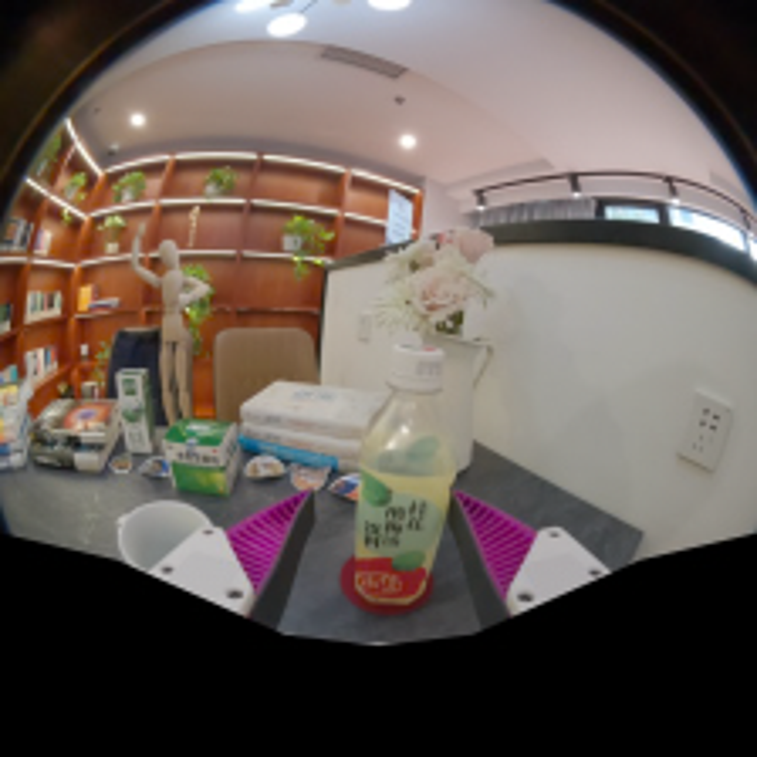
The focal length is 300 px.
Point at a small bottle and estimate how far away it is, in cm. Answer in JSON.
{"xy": [407, 468], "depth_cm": 14.4}
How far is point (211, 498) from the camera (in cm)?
30.4
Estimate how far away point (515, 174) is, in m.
1.86
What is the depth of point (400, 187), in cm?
239.6
